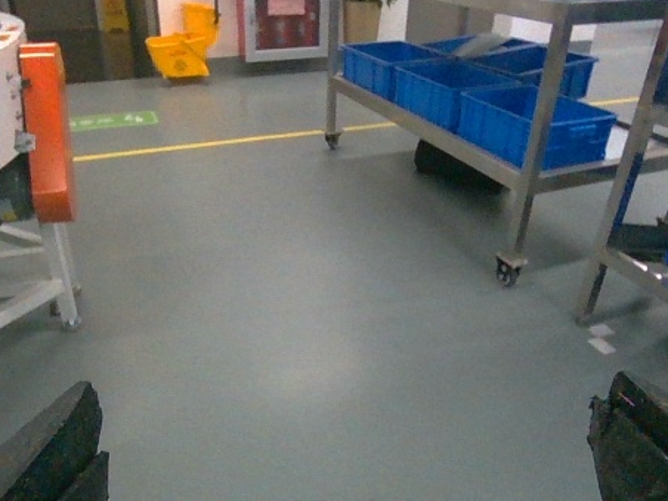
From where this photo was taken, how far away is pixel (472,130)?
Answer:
7.1ft
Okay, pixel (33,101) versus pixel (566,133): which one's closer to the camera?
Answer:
pixel (33,101)
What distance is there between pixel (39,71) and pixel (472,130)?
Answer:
4.6ft
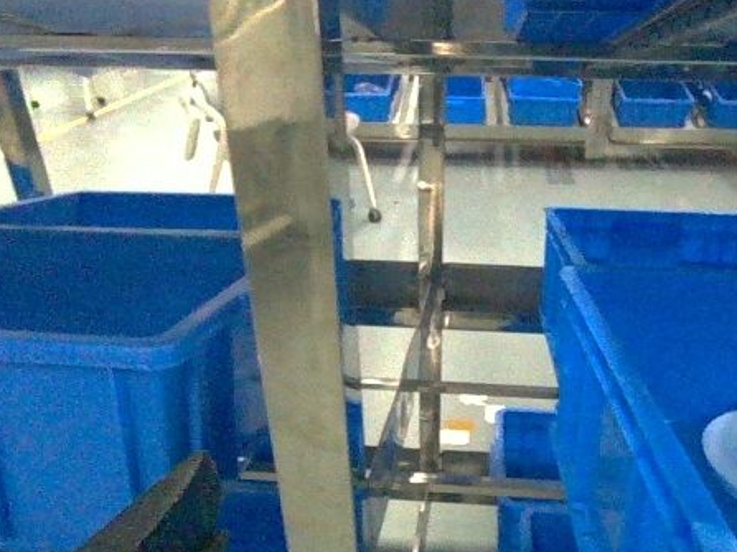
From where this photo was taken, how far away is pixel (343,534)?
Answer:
1.1ft
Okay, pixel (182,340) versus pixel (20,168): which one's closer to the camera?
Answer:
pixel (182,340)
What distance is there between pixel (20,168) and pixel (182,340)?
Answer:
2.8ft
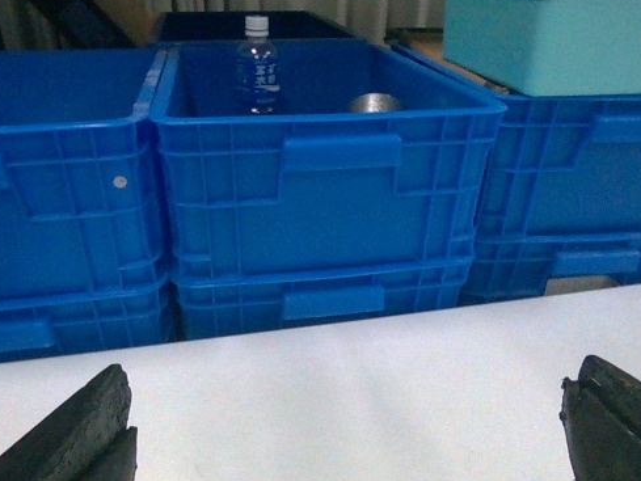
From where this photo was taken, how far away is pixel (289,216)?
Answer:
1.6ft
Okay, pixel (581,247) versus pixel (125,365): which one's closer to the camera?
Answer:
pixel (125,365)
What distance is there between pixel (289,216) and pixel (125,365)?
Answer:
0.7ft
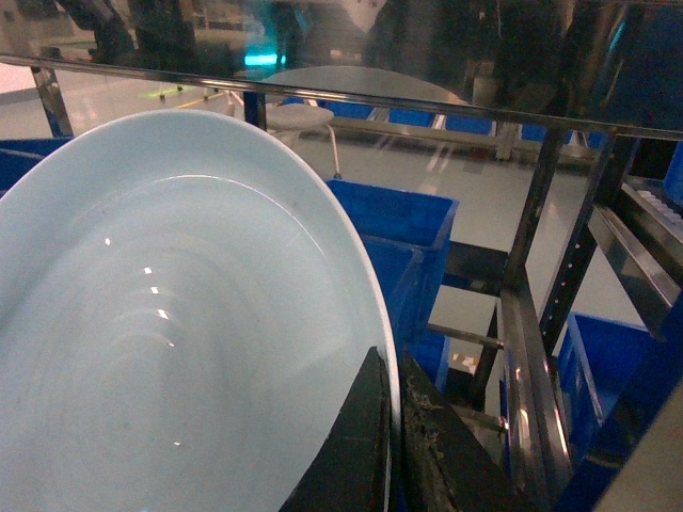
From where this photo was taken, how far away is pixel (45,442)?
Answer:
0.4ft
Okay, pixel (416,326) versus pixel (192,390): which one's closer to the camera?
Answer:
pixel (192,390)
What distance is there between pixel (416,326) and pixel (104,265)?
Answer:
1.9ft
